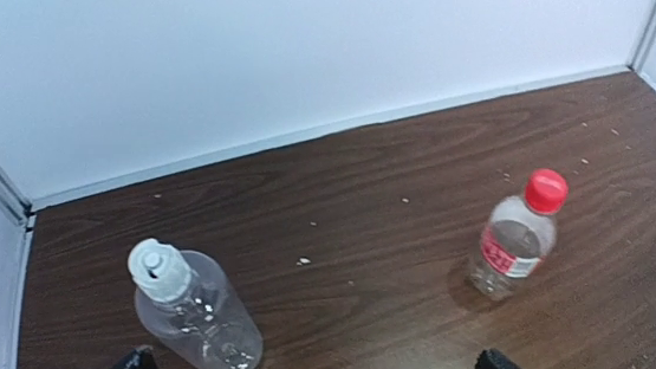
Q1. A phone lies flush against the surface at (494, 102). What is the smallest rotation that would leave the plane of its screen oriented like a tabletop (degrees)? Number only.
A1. 0

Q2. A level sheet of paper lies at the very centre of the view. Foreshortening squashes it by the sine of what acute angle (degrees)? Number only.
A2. 51

